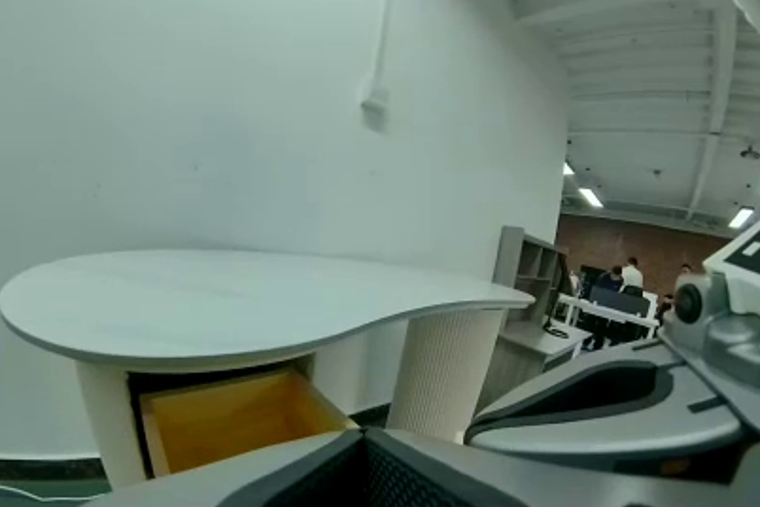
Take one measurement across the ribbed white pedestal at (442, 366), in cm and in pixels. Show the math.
Physical span ≈ 27.2 cm
Opposite edges: (401, 356), (484, 378)
Span in pixels = √((484 - 401)² + (378 - 356)²) = 86 px
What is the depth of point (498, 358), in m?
1.531
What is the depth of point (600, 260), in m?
4.807
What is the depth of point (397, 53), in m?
0.887
